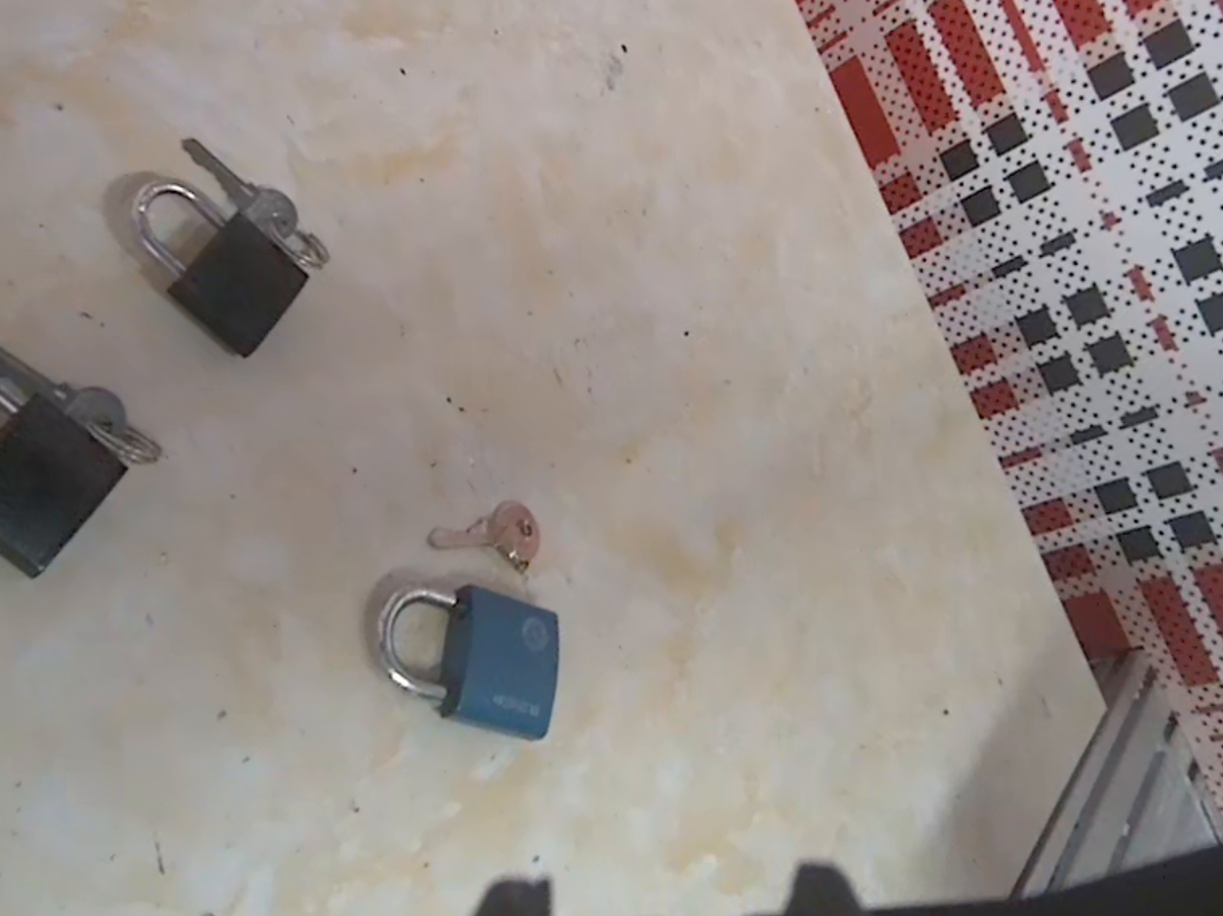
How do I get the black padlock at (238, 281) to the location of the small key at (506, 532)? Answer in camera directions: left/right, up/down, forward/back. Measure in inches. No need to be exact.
Right: 3 inches, down: 3 inches, forward: 2 inches.

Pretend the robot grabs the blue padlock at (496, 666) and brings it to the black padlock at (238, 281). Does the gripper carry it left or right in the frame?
Left.

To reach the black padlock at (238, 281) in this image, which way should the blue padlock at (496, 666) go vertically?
Up.

